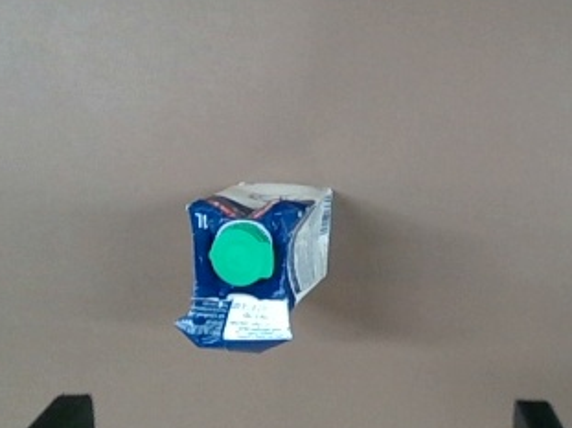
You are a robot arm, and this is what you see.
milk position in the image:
(252, 265)
